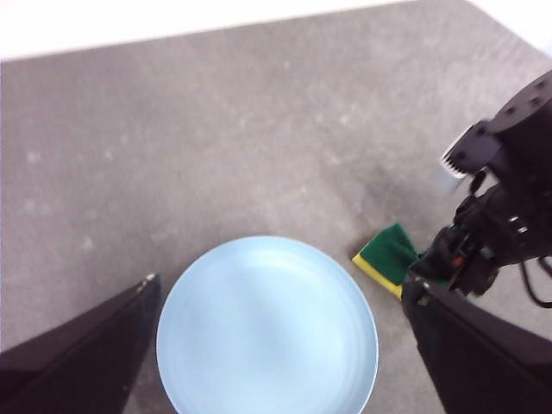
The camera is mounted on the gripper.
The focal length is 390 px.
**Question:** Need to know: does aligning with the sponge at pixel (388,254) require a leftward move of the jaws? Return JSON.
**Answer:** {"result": false}

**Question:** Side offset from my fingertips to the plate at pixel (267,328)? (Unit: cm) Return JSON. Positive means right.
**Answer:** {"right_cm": -1.4}

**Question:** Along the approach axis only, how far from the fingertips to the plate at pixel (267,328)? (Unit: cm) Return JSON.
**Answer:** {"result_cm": 20.2}

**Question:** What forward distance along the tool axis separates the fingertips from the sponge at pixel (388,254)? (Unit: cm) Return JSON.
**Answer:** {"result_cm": 26.7}

